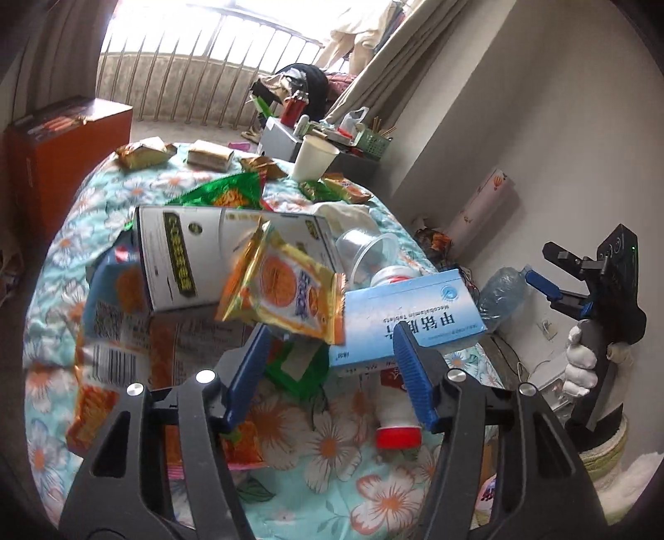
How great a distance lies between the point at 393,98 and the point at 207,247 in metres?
1.622

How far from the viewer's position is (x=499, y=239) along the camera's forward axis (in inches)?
59.10

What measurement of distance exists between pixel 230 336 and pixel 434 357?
153 millimetres

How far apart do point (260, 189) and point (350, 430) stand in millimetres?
260

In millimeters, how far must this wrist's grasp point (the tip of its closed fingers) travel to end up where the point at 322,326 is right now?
74

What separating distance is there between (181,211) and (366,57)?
83.30 inches

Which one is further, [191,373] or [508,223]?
[508,223]

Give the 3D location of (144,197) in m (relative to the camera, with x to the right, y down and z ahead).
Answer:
(-0.239, -0.084, 0.249)

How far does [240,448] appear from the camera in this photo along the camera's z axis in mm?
130

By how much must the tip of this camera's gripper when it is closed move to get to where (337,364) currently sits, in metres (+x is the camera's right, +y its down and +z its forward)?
(0.003, 0.044, 0.060)

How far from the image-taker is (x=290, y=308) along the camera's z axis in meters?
0.181

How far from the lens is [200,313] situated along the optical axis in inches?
5.63

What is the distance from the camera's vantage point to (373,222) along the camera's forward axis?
0.380 metres

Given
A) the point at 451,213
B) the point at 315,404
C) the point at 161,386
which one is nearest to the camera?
the point at 161,386

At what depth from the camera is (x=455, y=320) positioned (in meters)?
0.189

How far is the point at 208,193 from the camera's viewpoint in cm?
24.2

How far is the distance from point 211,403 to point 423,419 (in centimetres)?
6.9

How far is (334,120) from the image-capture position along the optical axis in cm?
132.0

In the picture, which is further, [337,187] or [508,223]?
[508,223]

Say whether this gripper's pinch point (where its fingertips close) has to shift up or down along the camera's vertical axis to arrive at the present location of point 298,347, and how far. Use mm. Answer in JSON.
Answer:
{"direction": "down", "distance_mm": 36}

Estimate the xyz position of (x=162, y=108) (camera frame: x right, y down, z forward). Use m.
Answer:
(-1.423, -1.294, 1.461)

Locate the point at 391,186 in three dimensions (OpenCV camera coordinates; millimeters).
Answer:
(348, -467, 1457)

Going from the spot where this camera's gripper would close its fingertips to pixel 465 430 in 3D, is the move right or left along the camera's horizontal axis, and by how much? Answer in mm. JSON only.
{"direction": "right", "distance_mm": 36}

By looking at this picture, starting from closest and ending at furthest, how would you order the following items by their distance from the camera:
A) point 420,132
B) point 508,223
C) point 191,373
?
point 191,373, point 420,132, point 508,223

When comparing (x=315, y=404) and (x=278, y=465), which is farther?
(x=315, y=404)

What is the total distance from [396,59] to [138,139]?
1752 mm

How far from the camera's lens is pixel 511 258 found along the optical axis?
1441mm
